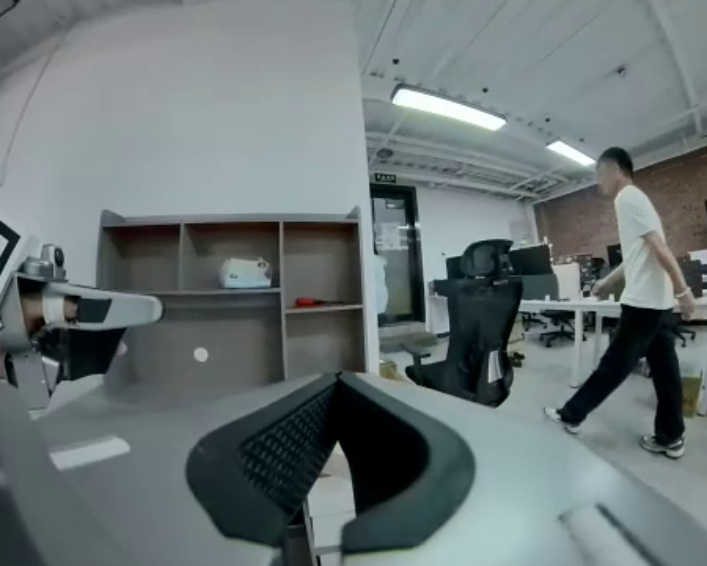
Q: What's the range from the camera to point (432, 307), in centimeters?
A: 390.1 cm, roughly.
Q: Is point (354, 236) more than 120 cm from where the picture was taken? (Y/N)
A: N.
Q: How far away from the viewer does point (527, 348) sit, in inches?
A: 112.8 in, roughly.
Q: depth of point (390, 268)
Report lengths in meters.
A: 3.901 m, roughly.
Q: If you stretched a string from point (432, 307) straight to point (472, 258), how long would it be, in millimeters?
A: Close to 2962 mm.
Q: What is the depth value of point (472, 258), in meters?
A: I'd estimate 1.083 m.
